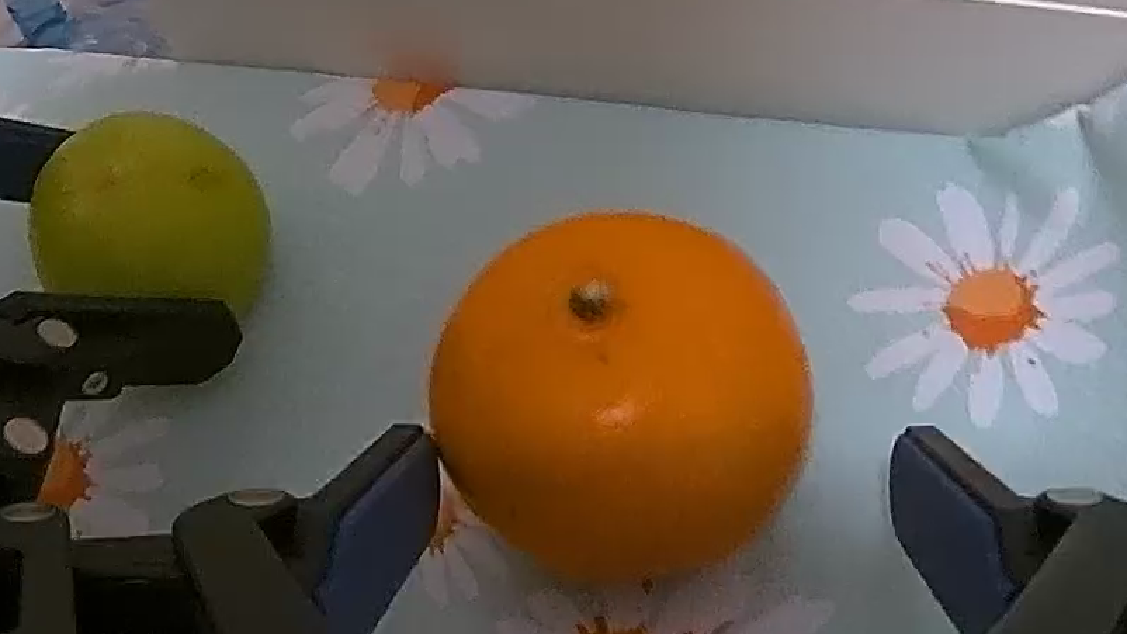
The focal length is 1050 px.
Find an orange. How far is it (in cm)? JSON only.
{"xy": [621, 394], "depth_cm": 14.2}
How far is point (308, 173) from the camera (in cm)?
23.9
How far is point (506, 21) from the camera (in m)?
0.233
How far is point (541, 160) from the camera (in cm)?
23.2
